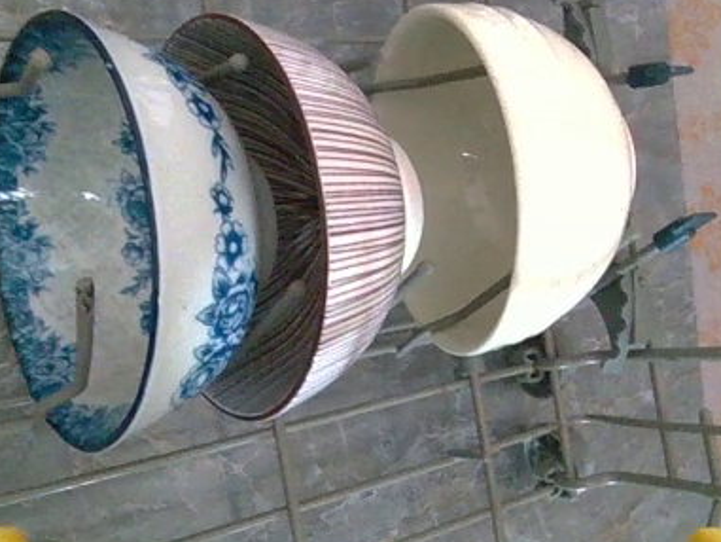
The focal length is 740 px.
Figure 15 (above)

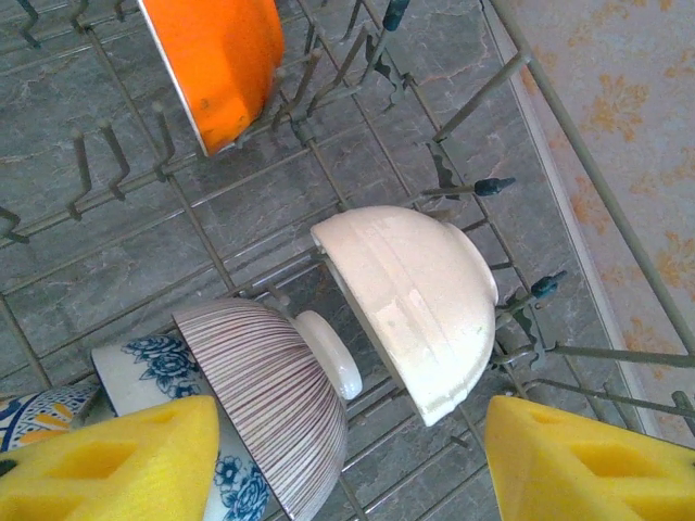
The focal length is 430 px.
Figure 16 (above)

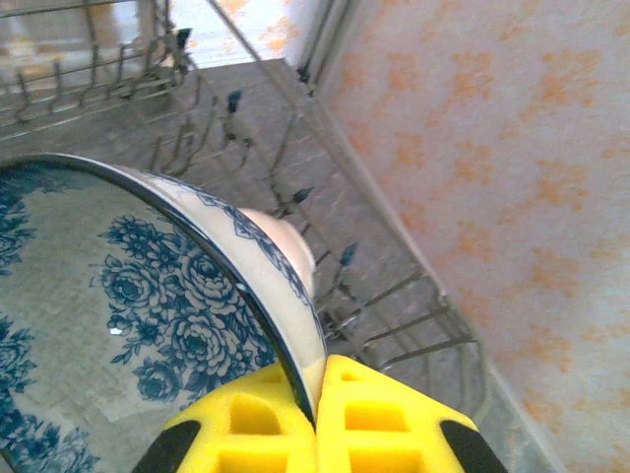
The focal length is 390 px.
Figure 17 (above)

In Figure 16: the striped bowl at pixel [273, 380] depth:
15.9 centimetres
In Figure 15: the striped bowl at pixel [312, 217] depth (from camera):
17.8 centimetres
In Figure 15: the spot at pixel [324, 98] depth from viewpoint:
17.3 centimetres
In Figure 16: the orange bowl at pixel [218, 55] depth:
17.7 centimetres
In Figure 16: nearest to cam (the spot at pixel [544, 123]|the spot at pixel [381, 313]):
The spot at pixel [381, 313]
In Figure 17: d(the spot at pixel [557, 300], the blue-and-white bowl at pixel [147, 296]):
41.6 centimetres
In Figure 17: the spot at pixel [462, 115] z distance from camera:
42.2 centimetres
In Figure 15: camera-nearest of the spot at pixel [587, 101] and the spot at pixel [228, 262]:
The spot at pixel [228, 262]
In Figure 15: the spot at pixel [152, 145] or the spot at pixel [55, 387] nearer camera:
The spot at pixel [152, 145]
